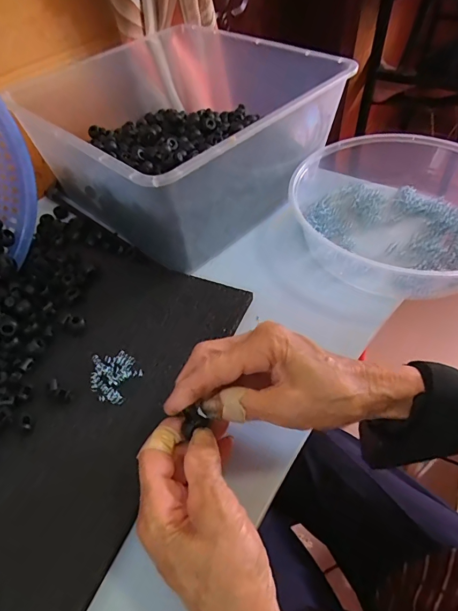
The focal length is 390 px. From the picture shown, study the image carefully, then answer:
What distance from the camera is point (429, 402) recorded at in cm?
25.6

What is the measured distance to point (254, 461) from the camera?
29.4 centimetres

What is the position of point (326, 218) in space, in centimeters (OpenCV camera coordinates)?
(11.5, -10.3, 46.8)

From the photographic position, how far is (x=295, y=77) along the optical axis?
482 millimetres

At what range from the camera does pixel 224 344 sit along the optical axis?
0.928 ft

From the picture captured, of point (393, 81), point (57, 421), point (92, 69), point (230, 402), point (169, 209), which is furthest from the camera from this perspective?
point (393, 81)

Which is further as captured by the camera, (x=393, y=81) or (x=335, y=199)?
(x=393, y=81)

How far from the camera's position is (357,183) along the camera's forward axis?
1.711 ft

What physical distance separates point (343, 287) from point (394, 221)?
12.6 centimetres

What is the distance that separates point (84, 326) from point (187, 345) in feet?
0.333

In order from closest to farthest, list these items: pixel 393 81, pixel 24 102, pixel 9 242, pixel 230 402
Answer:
pixel 230 402 < pixel 9 242 < pixel 24 102 < pixel 393 81

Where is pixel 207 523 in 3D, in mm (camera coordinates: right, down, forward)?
(-12, 117, 213)

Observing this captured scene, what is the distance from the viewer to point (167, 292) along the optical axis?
40.2cm

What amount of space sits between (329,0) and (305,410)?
1.438 m

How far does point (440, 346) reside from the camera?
64.95 inches

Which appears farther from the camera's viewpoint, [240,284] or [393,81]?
[393,81]

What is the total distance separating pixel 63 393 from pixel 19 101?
1.145ft

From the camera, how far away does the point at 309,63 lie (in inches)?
18.03

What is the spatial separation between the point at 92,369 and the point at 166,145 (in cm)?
25.7

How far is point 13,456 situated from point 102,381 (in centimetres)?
8.3

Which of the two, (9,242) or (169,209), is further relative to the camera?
(9,242)

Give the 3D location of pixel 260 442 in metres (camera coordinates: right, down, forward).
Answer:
(0.024, 0.103, 0.299)

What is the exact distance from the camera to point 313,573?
443 millimetres
